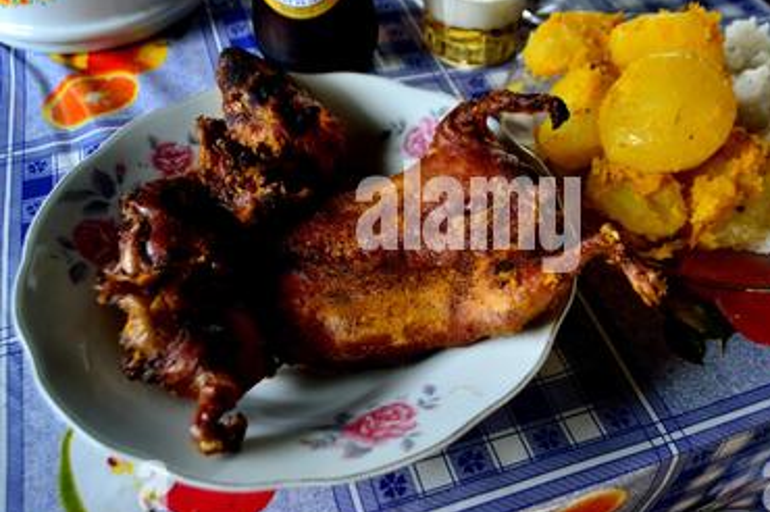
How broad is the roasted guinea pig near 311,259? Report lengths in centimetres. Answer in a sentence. The real width of the roasted guinea pig near 311,259 is roughly 12.8 centimeters.
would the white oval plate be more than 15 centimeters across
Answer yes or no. Yes.
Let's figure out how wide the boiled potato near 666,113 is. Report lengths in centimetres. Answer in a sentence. The span of the boiled potato near 666,113 from edge to edge is 5.7 centimeters.
